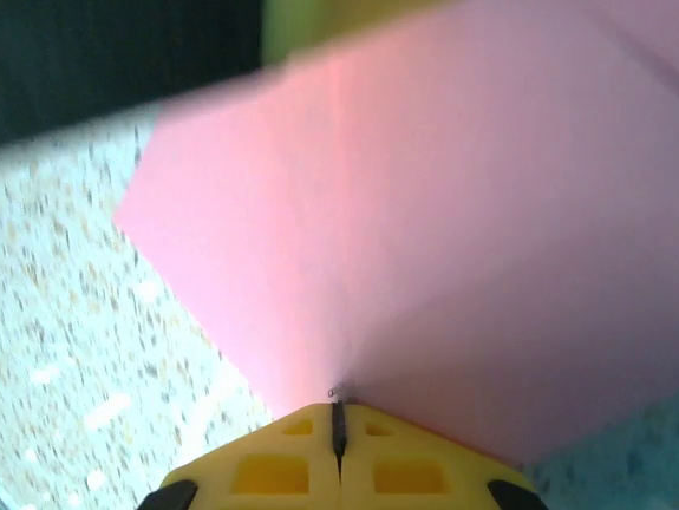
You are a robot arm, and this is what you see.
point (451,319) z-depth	7.7 cm
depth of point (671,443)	6.5 cm
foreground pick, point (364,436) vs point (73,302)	Point (364,436)
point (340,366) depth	9.1 cm
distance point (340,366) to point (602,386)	4.5 cm
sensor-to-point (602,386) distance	6.8 cm
